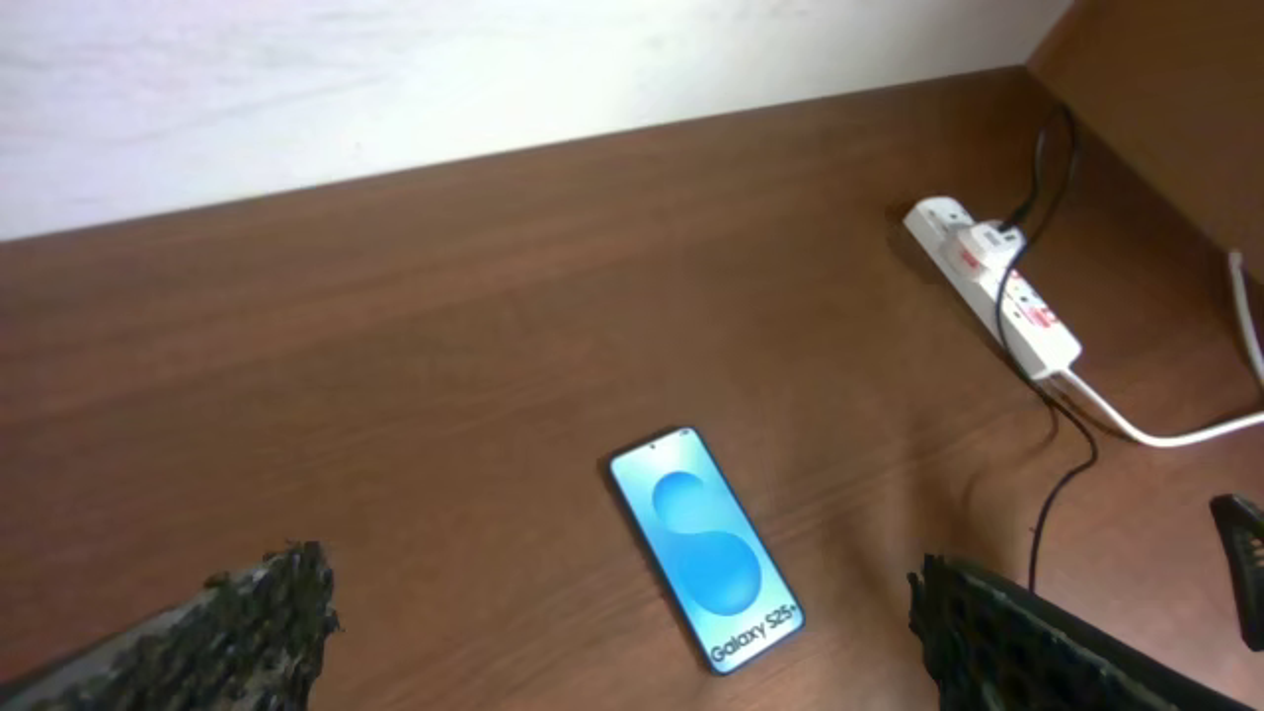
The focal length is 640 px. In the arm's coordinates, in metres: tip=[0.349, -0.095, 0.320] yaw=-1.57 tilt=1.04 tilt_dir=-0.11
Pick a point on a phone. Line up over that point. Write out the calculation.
Phone: pixel (735, 599)
Spot straight below the gripper: below the image
Error right in the image ≈ 0.133 m
Error up in the image ≈ 0.074 m
Image right, in the arm's axes = (cos(yaw), sin(yaw)) = (cos(-1.57), sin(-1.57)) = (0.001, -1.000)
Image up, in the arm's axes = (-sin(yaw), cos(yaw)) = (1.000, 0.001)
Move = error right × image right + error up × image up = 0.133 × (0.001, -1.000) + 0.074 × (1.000, 0.001) = (0.074, -0.133) m
Target = tip + move = (0.349, -0.095) + (0.074, -0.133) = (0.423, -0.228) m
Distance to move = √(0.074² + (-0.133)²) = 0.152 m
Lined up before the move (within 0.02 m)? 0.152 ≥ 0.02, so no
